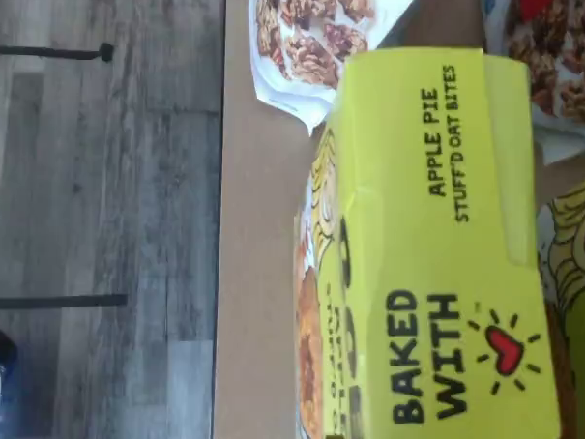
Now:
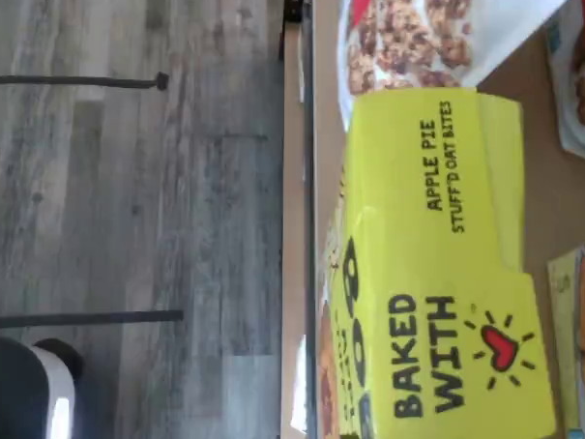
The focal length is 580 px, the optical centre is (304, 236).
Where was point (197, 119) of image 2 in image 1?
[144, 93]
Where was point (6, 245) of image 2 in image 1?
out of view
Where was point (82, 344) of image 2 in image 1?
[19, 330]
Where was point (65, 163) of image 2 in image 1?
[1, 138]
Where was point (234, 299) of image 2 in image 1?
[181, 282]
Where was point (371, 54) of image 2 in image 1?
[276, 7]
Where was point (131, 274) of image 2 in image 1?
[71, 256]
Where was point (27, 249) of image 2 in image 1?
out of view
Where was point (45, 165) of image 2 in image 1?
out of view
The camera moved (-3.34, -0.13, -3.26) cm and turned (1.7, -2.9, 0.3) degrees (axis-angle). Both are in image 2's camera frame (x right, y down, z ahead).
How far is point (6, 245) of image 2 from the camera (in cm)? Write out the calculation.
Match in image 1: out of view, so can't triangulate
Estimated depth ≈ 103.3 cm
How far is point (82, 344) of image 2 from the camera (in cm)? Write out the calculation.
Match in image 1: (19, 330)
Lens distortion: small
Without the rotation = (19, 330) rotated by (-1.7, 2.9, -0.3) degrees = (54, 347)
Parallax in x = 54 − 82 = -28 px
Pixels from centre = 54 − 304 = -250 px
Depth = (focal length × move right − pixels from centre × move ahead) / parallax = (580 × (-3.34) − (-250) × (-3.26)) / (-28) = (-1937.2 − 815) / (-28) = -2752.2 / (-28) = 98.3 cm
